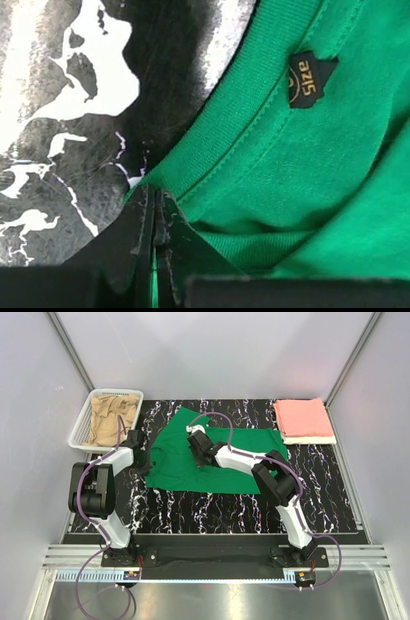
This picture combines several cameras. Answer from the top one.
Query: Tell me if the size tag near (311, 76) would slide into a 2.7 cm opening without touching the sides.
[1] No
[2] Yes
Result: 2
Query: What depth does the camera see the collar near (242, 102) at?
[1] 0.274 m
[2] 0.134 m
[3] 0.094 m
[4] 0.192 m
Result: 2
